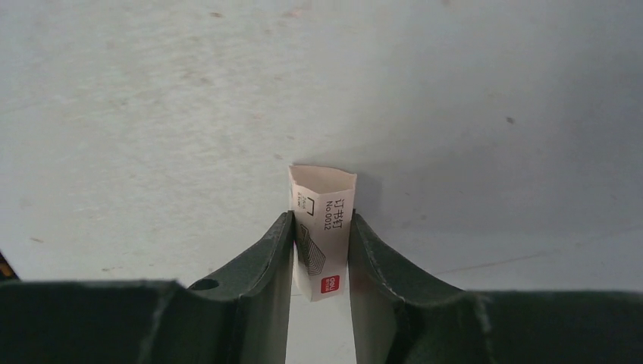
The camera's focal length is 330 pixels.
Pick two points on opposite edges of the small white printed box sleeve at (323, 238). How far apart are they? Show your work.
True size ≈ 5.8 cm
Edges: (323, 167), (323, 299)
Size in the image = 299 - 167 = 132 px
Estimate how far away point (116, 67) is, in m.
0.133
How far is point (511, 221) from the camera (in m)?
0.146
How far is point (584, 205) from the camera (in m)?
0.140
